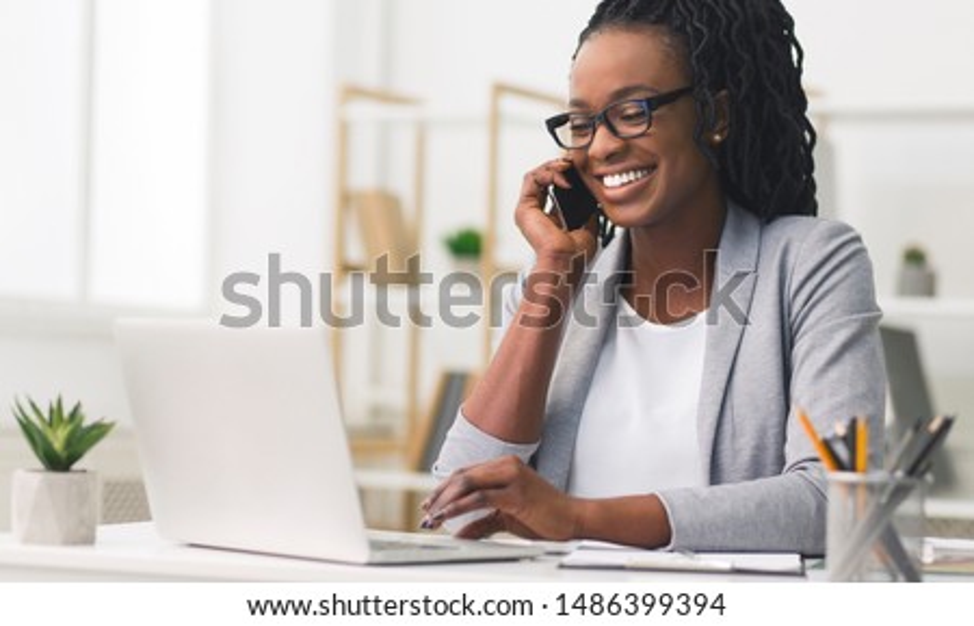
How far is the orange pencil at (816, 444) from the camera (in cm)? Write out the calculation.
Edge pixels: (799, 409), (835, 471)
Actual size parallel to the image plane ≈ 6.1 cm
Apparent size = √((835 − 799)² + (471 − 409)²) = 72 px
Focal length ≈ 3180 px
Distance = focal length × actual size ÷ apparent size = 3180 × 6.1 ÷ 72 = 269.4 cm
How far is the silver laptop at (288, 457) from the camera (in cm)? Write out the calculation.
Edge pixels: (151, 519), (537, 548)
Actual size parallel to the image plane ≈ 35.2 cm
Apparent size = √((537 − 151)² + (548 − 519)²) = 387 px
Distance = focal length × actual size ÷ apparent size = 3180 × 35.2 ÷ 387 = 289.2 cm
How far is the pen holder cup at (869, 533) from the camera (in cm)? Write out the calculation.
Edge pixels: (875, 471), (875, 581)
Actual size parallel to the image plane ≈ 9.3 cm
Apparent size = 581 − 471 = 110 px
Distance = focal length × actual size ÷ apparent size = 3180 × 9.3 ÷ 110 = 268.9 cm
